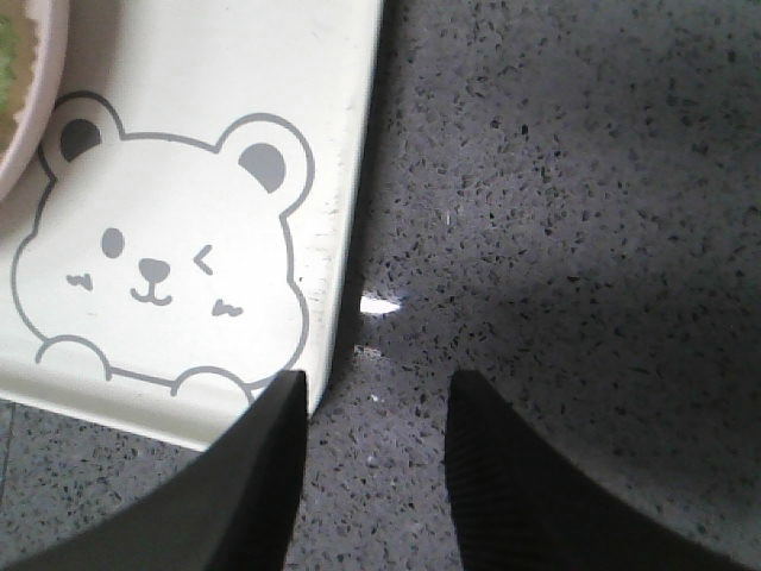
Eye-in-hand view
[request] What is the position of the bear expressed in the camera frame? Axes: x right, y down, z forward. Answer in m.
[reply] (-0.078, -0.002, 0.205)
